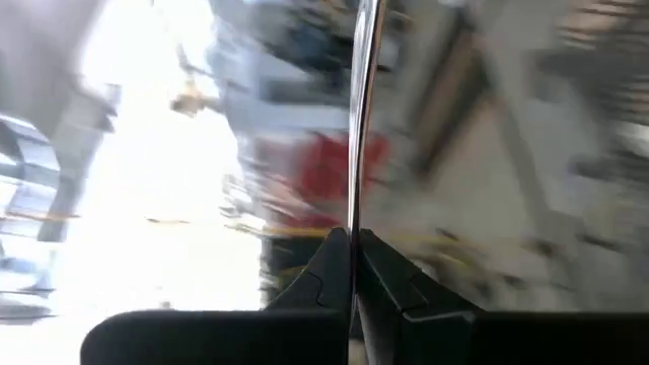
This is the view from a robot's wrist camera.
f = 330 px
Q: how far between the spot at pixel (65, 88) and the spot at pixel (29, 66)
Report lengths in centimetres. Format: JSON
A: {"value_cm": 26}
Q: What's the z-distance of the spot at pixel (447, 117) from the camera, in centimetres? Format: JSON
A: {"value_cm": 267}
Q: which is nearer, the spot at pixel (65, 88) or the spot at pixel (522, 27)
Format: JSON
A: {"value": "spot at pixel (522, 27)"}
